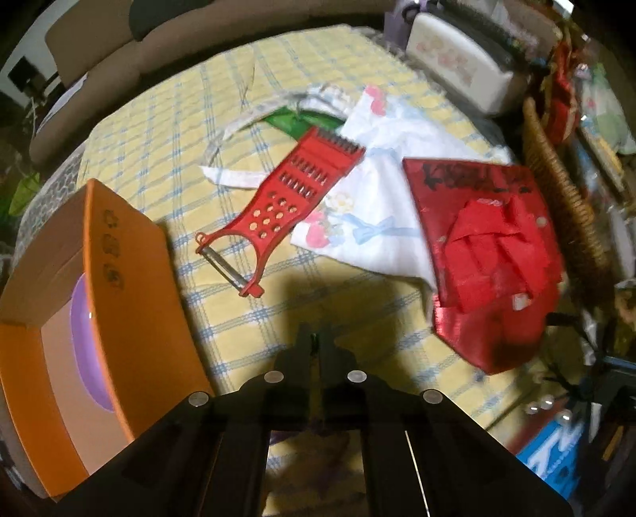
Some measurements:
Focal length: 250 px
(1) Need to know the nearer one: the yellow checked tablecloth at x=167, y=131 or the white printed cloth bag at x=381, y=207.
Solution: The white printed cloth bag
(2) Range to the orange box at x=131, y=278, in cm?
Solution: 12.3 cm
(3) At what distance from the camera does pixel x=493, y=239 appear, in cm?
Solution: 15.9 cm
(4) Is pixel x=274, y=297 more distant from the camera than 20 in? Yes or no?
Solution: No
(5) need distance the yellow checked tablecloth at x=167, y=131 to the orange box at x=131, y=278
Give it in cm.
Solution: 23.8 cm
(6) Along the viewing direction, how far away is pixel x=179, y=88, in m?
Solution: 0.280 m
